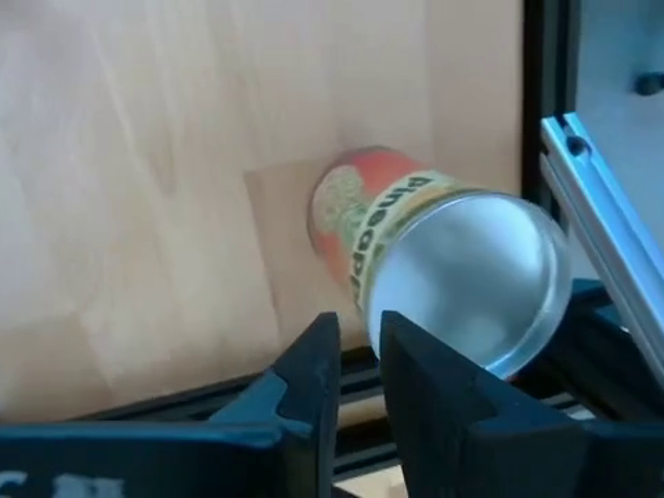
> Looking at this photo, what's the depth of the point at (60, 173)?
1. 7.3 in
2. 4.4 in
1
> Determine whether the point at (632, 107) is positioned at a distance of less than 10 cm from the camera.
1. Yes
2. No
2
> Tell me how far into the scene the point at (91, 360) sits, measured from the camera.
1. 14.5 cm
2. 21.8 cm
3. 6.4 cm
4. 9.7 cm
2
